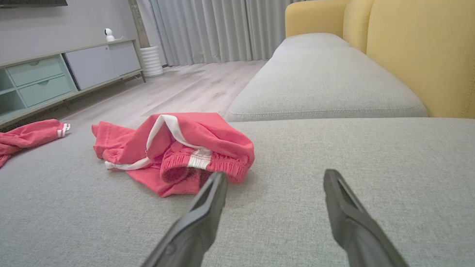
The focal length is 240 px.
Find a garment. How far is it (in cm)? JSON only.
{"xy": [184, 146], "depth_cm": 26.5}
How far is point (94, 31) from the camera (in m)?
2.557
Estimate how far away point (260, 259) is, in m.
0.202
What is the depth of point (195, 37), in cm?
360.4
